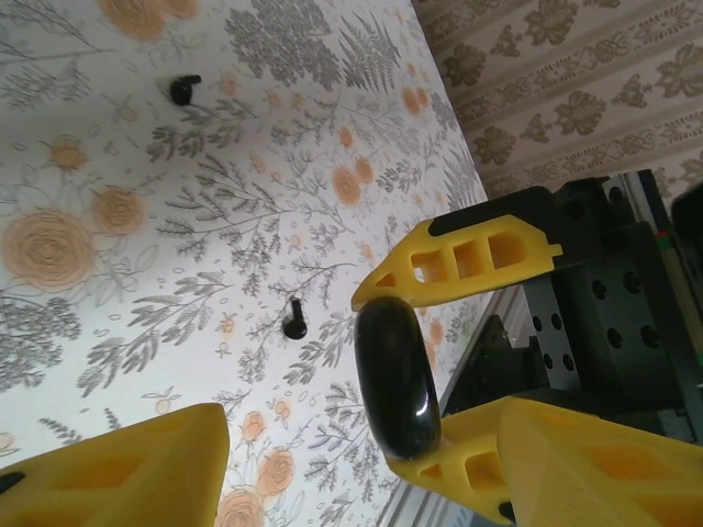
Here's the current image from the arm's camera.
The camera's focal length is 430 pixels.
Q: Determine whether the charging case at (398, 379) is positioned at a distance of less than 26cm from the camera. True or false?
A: true
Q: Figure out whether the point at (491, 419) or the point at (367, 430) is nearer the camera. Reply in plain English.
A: Comparing the point at (367, 430) and the point at (491, 419), the smaller distance from the camera belongs to the point at (491, 419).
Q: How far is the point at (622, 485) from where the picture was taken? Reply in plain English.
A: From the lens, the point at (622, 485) is about 6.3cm away.
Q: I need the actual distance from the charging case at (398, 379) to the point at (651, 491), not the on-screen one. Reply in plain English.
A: The estimated distance from the point at (651, 491) to the charging case at (398, 379) is 6.1cm.
